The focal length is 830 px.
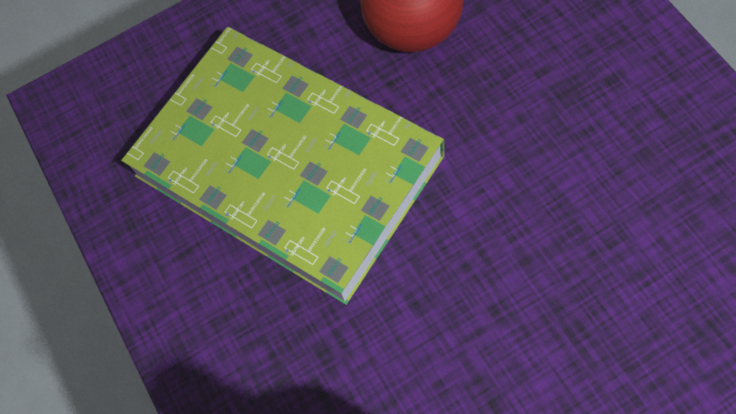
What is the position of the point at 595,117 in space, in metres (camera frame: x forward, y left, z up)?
(0.636, -0.174, 0.069)

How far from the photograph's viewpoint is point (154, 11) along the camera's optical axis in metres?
1.52

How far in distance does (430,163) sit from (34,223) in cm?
96.9

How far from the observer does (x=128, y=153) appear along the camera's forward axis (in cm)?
62.9

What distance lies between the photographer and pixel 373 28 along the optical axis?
25.10 inches

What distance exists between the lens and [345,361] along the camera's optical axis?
1.913 feet

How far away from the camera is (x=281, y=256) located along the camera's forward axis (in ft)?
1.92

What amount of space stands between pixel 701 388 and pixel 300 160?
1.043 ft

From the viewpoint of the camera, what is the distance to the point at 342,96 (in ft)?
2.07

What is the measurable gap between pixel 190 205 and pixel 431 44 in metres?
0.22

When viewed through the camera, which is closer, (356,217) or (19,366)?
(356,217)

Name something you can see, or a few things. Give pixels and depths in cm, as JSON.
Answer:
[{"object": "book", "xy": [287, 162], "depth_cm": 61.3}]

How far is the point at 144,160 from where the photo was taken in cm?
62.5

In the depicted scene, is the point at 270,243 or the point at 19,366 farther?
the point at 19,366

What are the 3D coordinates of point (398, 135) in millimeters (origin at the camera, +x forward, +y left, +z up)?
(613, -23, 52)

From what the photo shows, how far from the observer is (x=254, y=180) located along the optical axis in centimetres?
61.0

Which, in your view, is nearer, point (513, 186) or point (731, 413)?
point (731, 413)

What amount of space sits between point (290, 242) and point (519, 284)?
165mm
